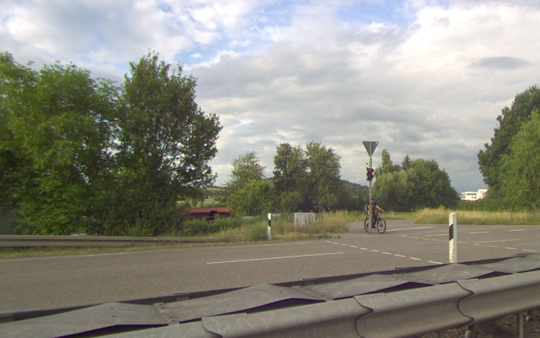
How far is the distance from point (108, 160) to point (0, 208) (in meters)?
4.26

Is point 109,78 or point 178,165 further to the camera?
point 178,165

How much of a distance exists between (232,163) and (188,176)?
5555 cm

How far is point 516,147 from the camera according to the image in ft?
102

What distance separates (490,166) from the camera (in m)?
36.9

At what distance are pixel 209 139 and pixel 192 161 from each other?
137 cm

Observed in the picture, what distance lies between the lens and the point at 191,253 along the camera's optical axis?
11.5 meters

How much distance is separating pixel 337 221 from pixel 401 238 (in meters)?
6.17

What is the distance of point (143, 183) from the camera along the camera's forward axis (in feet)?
56.9

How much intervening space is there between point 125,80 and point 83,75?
1.66 metres

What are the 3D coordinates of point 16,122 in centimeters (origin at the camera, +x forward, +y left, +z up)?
(1477, 834, 145)

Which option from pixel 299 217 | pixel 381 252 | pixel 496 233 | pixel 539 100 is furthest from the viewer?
pixel 539 100

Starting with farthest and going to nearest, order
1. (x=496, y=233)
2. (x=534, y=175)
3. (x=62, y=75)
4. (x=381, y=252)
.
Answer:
(x=534, y=175), (x=496, y=233), (x=62, y=75), (x=381, y=252)

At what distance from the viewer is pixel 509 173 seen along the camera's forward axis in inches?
1262

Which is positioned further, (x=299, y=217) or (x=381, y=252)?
(x=299, y=217)

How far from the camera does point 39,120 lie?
51.8ft

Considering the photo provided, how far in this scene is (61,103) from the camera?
15.3 metres

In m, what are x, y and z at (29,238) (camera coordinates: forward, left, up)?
(12.81, 6.94, -1.97)

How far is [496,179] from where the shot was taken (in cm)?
3608

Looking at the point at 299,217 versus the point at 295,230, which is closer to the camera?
the point at 295,230

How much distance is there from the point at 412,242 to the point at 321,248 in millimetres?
3468

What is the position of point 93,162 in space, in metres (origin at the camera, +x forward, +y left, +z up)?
(16.97, 6.82, 0.24)

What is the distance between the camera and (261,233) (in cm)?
1567
